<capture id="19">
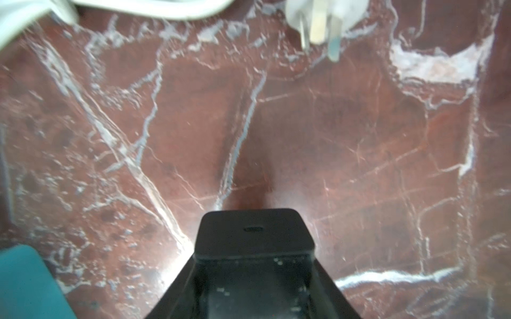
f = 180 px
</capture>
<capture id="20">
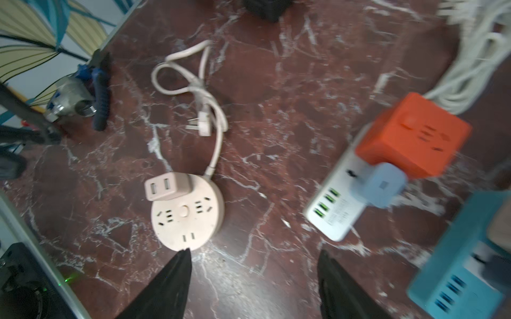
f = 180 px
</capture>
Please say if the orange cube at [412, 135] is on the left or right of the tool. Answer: right
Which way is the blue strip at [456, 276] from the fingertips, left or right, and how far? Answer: right by 22.6 cm
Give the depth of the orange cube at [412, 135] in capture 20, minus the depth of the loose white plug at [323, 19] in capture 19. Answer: 9.5 cm
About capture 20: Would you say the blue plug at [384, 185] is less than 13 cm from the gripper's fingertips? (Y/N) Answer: N
